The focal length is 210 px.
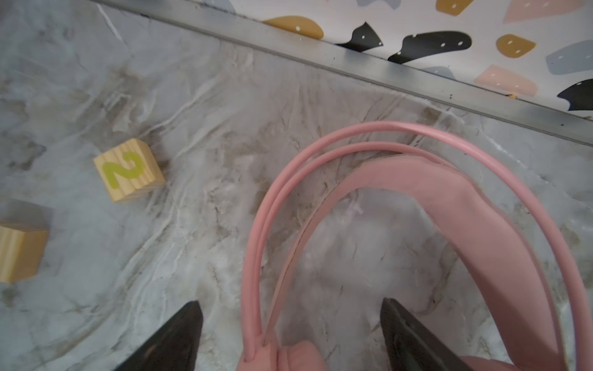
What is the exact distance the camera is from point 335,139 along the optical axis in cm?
14.1

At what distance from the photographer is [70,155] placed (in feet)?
0.48

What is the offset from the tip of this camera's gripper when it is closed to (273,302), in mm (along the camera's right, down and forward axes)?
(-12, 13, 38)

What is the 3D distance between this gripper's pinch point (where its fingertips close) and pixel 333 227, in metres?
0.07

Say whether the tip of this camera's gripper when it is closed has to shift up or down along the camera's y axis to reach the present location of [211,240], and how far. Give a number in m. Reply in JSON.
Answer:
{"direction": "up", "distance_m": 0.021}

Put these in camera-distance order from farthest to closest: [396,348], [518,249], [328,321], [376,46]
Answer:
[376,46] > [328,321] > [518,249] > [396,348]

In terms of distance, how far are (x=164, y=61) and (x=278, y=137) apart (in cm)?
10.1

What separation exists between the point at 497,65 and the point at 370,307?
206mm

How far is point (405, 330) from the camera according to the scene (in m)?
0.07

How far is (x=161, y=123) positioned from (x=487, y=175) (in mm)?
249

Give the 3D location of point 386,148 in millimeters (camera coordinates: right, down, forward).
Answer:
(71, -33, 156)

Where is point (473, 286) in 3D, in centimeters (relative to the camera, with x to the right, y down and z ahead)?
(13.4, 6.3, 15.4)

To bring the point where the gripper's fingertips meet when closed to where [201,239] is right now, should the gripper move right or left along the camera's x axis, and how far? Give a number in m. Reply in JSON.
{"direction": "left", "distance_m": 0.064}

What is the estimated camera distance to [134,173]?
13.4 cm

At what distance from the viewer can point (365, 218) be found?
15.3 centimetres

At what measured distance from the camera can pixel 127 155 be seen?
5.30 inches

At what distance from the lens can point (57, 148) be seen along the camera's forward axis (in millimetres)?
147

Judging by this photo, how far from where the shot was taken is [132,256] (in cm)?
14.4

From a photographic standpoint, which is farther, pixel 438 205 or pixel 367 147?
pixel 367 147

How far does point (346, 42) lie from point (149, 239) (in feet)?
0.70

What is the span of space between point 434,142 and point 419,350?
0.478 feet

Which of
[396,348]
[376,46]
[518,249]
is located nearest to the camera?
[396,348]

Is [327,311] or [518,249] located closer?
[518,249]

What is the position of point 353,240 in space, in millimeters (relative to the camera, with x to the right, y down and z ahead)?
(44, 31, 152)

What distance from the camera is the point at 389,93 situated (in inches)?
6.41

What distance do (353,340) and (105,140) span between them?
0.724ft

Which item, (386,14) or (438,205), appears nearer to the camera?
(438,205)
